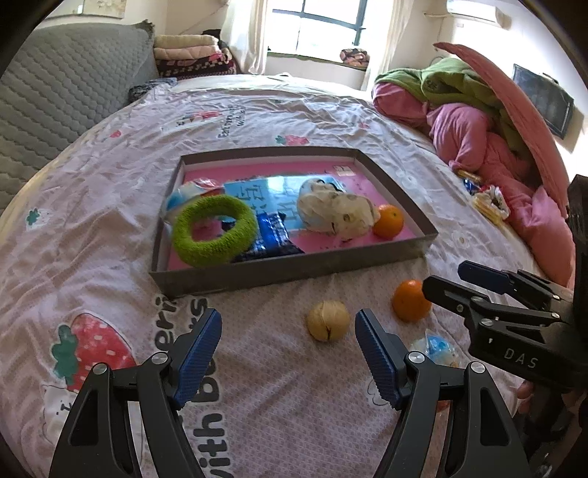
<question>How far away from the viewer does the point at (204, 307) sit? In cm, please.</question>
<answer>about 17.8 centimetres</answer>
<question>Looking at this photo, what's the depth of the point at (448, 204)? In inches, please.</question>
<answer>about 14.2 inches</answer>
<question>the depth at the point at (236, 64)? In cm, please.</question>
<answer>about 173.3 centimetres</answer>
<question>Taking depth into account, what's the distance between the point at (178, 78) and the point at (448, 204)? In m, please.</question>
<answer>about 1.938 metres</answer>
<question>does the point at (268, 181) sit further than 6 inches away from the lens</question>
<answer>yes</answer>
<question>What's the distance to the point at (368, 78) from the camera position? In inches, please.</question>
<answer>about 85.5 inches</answer>
